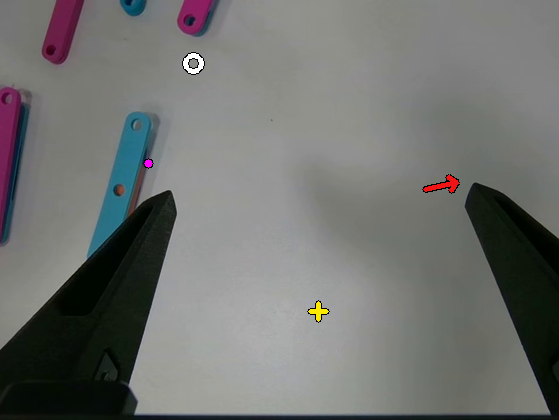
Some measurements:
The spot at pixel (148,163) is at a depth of 0.29 m.
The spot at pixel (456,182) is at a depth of 0.25 m.
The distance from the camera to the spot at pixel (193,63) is 0.29 m.
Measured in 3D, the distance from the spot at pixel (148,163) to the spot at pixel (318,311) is 0.17 m.
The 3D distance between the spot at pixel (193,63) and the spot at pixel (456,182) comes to 0.21 m.
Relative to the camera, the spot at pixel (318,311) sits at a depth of 0.26 m.
